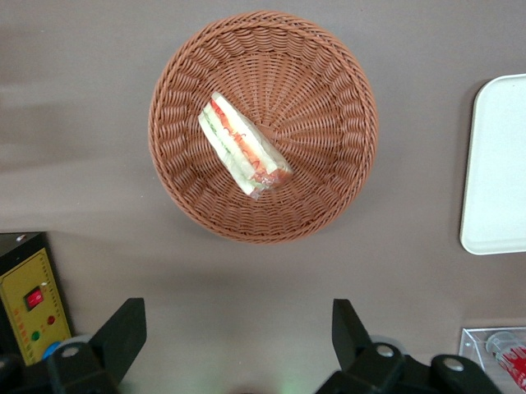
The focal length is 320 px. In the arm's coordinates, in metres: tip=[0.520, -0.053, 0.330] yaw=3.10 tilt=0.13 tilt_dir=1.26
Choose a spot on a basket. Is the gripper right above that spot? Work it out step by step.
Basket: at (283, 70)
Spot straight below the gripper: (259, 198)
Gap right in the image ~ 0.029 m
Gap up in the image ~ 0.142 m
Image right, in the arm's axes = (cos(yaw), sin(yaw)) = (cos(3.10), sin(3.10)) = (-0.999, 0.042)
Image up, in the arm's axes = (-sin(yaw), cos(yaw)) = (-0.042, -0.999)
Move = gap right * image right + gap up * image up = 0.029 * (-0.999, 0.042) + 0.142 * (-0.042, -0.999) = (-0.035, -0.141) m
Target = tip + move = (0.520, -0.053) + (-0.035, -0.141) = (0.485, -0.194) m
Distance to move = sqrt((-0.035)**2 + (-0.141)**2) = 0.145 m
Lined up (within 0.02 m)? 0.145 >= 0.02, so no
